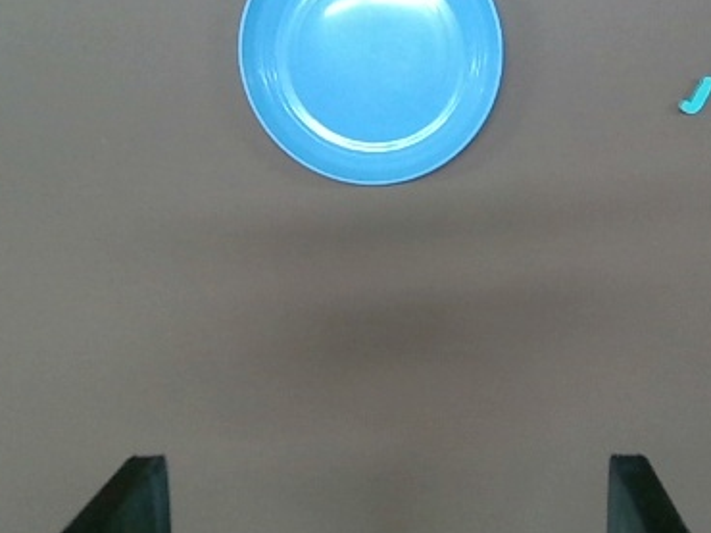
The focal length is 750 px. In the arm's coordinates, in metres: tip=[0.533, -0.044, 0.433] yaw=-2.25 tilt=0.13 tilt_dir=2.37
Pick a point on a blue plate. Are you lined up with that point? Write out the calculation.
Blue plate: pixel (371, 50)
Where the gripper would land: (431, 148)
Offset right in the picture: about -0.045 m
Offset up in the picture: about 0.075 m
Picture right, in the arm's axes = (cos(yaw), sin(yaw)) = (cos(-2.25), sin(-2.25)) = (-0.628, -0.778)
Picture up, in the arm's axes = (-sin(yaw), cos(yaw)) = (0.778, -0.628)
Move = offset right * picture right + offset up * picture up = -0.045 * (-0.628, -0.778) + 0.075 * (0.778, -0.628) = (0.087, -0.012) m
New position = tip + move = (0.533, -0.044) + (0.087, -0.012) = (0.620, -0.056) m
Distance to move = sqrt(0.087^2 + (-0.012)^2) = 0.088 m
Lined up (within 0.02 m)? 0.088 >= 0.02, so no
